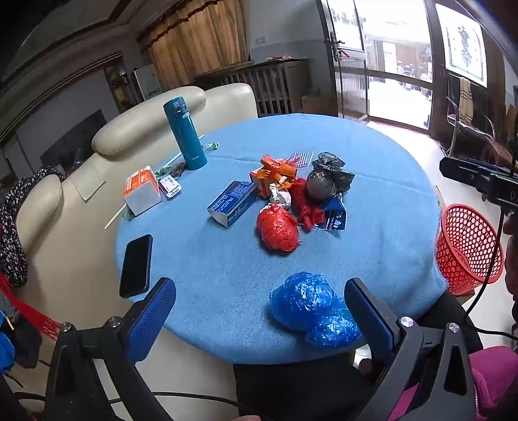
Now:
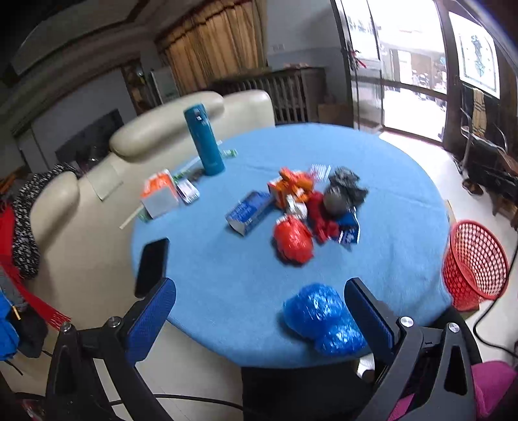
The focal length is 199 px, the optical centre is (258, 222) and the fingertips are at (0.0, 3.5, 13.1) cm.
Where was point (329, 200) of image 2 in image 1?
[313, 186]
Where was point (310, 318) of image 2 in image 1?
[298, 309]
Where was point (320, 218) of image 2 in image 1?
[304, 204]
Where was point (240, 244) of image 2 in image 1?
[224, 236]
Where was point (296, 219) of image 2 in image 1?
[279, 207]
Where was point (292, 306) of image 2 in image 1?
[278, 297]
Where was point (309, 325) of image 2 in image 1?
[297, 316]
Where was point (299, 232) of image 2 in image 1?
[283, 220]
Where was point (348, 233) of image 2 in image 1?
[335, 219]
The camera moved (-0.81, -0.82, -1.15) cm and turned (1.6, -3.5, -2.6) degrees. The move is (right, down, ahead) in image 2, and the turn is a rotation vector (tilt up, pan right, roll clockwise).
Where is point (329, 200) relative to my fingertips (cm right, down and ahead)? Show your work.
Same point in image 1: (313, 186)
Lens distortion: small
With the camera's turn undone = (313, 186) rotated by (-1.6, 3.5, 2.6) degrees = (328, 194)
Disparity in y = 194 - 200 = -6 px, too small to triangulate
Depth by eye ≈ 30.0 cm
Right of the camera ≈ 11.2 cm
Down from the camera ≈ -3.4 cm
Offset = (right, down, depth) - fingertips = (11.2, -3.4, 30.0) - (0.0, 3.5, 13.1) = (11.2, -6.9, 16.9) cm
If I closed now, would that point be between the fingertips? no
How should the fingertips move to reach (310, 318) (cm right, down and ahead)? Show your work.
Same point in image 1: (298, 309)
Lens distortion: too large to triangulate
Depth by eye ≈ 19.2 cm
Right of the camera ≈ 5.6 cm
Down from the camera ≈ 10.3 cm
Offset = (right, down, depth) - fingertips = (5.6, 10.3, 19.2) - (0.0, 3.5, 13.1) = (5.6, 6.8, 6.1) cm
If I closed now, would that point be between the fingertips? no
